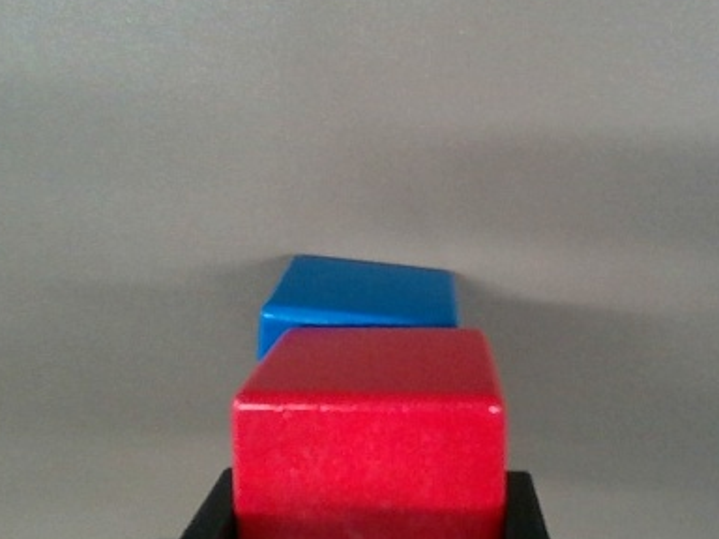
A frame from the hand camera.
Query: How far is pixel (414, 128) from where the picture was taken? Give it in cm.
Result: Approximately 20.8 centimeters.
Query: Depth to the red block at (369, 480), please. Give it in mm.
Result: Approximately 135 millimeters.
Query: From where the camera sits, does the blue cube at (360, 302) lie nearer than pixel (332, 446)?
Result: No.
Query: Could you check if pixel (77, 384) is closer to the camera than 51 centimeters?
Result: Yes.
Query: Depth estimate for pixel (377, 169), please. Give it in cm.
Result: Approximately 21.2 centimeters.
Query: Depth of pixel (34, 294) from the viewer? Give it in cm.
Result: Approximately 23.3 centimeters.
